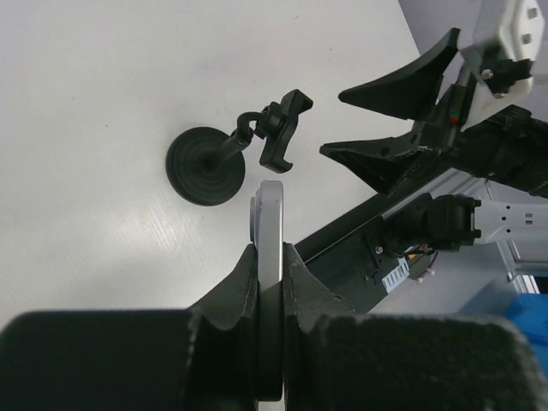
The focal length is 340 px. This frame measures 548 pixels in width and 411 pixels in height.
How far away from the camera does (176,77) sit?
473 millimetres

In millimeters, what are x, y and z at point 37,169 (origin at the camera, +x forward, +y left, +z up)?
(385, 277, 48)

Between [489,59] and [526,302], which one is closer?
[489,59]

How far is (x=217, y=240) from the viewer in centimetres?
47.6

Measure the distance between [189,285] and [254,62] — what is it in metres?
0.358

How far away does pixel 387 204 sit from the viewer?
63.6 centimetres

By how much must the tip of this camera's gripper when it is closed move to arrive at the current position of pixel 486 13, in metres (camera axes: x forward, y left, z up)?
(0.054, -0.131, 0.138)

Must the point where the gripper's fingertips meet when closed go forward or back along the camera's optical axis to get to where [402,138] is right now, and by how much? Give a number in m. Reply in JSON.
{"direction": "forward", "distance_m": 0.121}

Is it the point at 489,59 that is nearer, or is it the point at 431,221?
the point at 489,59

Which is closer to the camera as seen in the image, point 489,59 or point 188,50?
point 489,59

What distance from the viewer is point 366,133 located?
0.629 meters

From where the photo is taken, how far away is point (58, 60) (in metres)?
0.407

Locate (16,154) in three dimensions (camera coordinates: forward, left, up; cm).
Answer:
(37.8, 29.5, 6.4)

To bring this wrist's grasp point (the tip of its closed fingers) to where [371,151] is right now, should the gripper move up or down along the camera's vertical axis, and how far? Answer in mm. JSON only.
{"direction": "up", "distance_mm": 68}

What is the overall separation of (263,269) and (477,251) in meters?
0.784

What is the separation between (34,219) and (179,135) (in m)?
0.199

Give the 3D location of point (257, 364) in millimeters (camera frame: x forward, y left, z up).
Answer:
(87, 5, -40)

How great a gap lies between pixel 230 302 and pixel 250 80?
1.646ft

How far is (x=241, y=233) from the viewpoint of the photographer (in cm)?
49.4

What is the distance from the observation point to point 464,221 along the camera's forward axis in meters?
0.508

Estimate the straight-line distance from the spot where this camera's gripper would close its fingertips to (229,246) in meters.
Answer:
0.341

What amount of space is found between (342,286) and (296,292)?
0.493 m

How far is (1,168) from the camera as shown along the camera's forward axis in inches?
14.58

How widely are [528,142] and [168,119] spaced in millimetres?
408

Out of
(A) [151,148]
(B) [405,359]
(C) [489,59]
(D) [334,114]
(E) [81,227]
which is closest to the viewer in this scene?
(B) [405,359]

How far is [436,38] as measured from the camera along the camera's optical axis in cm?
72.5

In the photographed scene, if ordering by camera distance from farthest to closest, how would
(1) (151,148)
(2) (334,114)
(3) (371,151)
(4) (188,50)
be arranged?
(2) (334,114)
(4) (188,50)
(1) (151,148)
(3) (371,151)
